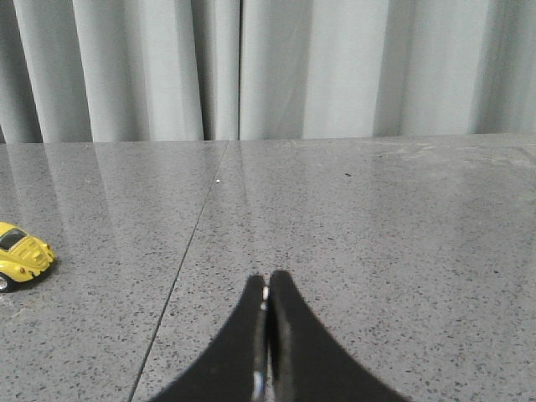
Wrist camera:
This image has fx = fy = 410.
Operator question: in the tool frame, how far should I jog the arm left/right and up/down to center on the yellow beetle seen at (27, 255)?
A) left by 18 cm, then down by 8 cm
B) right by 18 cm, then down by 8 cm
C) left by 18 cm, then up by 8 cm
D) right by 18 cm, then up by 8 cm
A
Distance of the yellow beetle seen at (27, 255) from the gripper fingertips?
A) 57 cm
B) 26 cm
B
